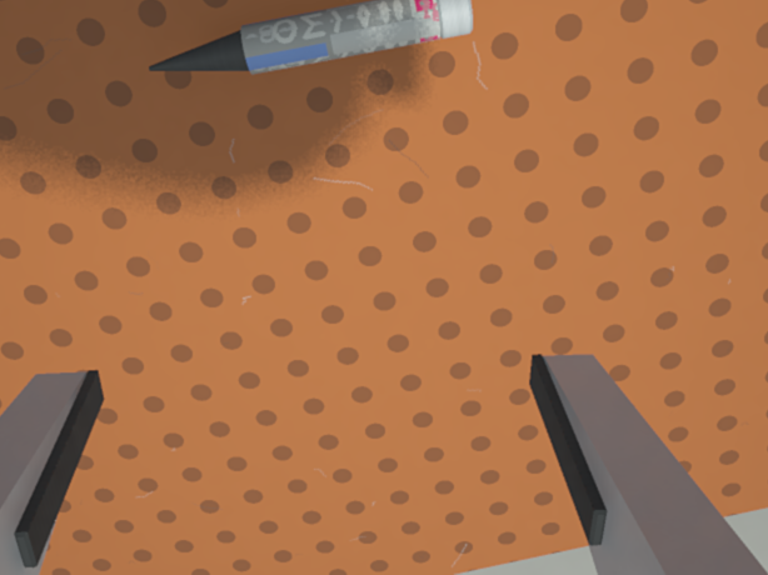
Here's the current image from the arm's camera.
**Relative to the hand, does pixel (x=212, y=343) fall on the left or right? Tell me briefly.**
To bring the tool in line with pixel (x=212, y=343), nudge it left.

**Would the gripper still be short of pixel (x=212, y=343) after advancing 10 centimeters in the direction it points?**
yes

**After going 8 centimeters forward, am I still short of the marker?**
yes

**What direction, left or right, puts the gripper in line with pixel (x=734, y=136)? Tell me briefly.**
With the gripper as reference, pixel (x=734, y=136) sits to the right.

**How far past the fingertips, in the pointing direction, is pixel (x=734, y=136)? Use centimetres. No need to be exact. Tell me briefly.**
To be level with pixel (x=734, y=136), the gripper must still advance 20 centimeters.

